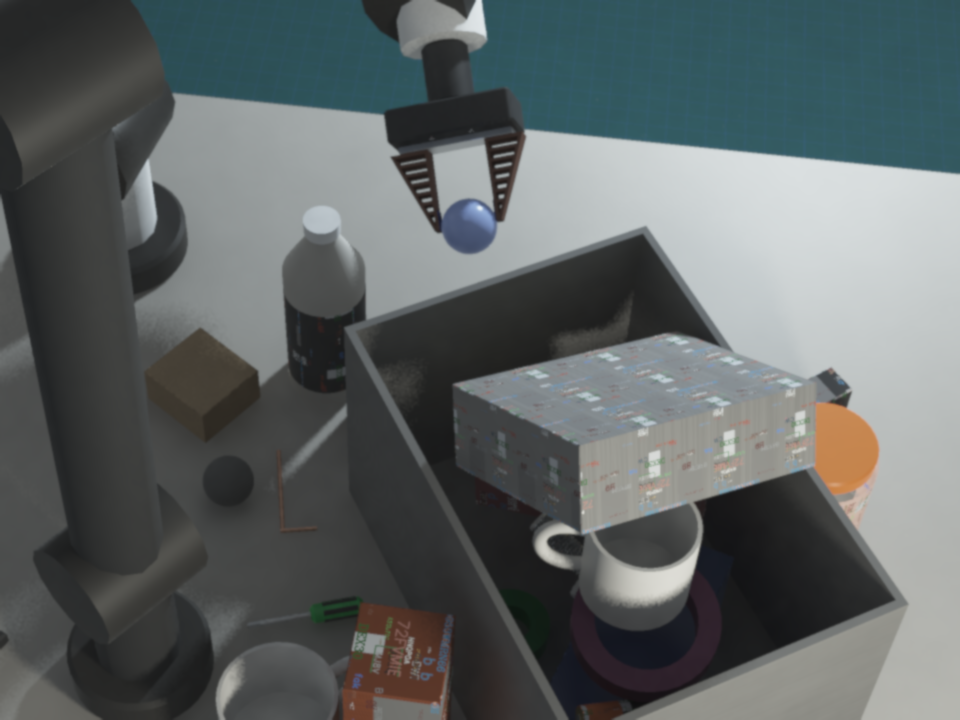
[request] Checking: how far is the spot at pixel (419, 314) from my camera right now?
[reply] 4.8 feet
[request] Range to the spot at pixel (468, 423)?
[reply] 4.5 feet
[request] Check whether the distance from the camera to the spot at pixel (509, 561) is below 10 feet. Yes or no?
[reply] Yes
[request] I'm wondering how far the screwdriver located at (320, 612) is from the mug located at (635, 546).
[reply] 0.9 feet
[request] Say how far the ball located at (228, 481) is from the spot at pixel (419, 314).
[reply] 0.8 feet
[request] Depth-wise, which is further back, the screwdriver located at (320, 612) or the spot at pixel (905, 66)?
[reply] The spot at pixel (905, 66)
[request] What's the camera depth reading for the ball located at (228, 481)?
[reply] 5.2 feet
